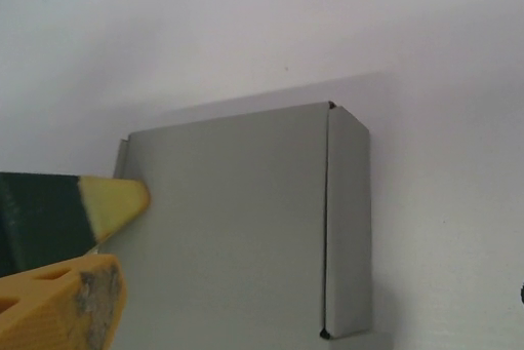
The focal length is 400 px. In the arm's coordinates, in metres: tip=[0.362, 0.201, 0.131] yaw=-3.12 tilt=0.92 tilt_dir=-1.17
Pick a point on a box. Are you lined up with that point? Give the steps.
Box: pixel (237, 232)
Going straight down, the gripper lands at: (433, 282)
Offset right in the picture ≈ -0.081 m
Offset up in the picture ≈ 0.023 m
Picture right, in the arm's axes = (cos(yaw), sin(yaw)) = (cos(-3.12), sin(-3.12)) = (-1.000, -0.022)
Picture up, in the arm's axes = (-sin(yaw), cos(yaw)) = (0.022, -1.000)
Move = offset right × picture right + offset up × picture up = -0.081 × (-1.000, -0.022) + 0.023 × (0.022, -1.000) = (0.082, -0.021) m
Goal = tip + move = (0.362, 0.201) + (0.082, -0.021) = (0.444, 0.180) m
Length of the move = √(0.082² + (-0.021)²) = 0.085 m
Lined up (within 0.02 m)? 0.085 ≥ 0.02, so no
